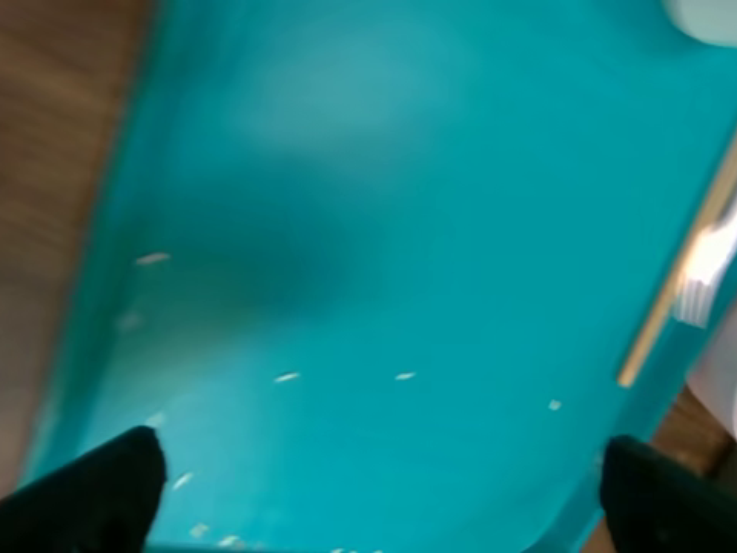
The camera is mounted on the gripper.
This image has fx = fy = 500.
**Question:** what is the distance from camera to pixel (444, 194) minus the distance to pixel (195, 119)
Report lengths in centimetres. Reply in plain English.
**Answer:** The additional distance from the camera to pixel (444, 194), beyond pixel (195, 119), is 3.7 centimetres.

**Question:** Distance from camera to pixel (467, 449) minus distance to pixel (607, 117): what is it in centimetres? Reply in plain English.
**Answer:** In this image, pixel (467, 449) is behind pixel (607, 117) by roughly 4.7 centimetres.

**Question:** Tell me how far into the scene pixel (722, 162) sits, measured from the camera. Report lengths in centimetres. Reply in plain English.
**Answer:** From the viewpoint of this photo, pixel (722, 162) is 24.5 centimetres away.

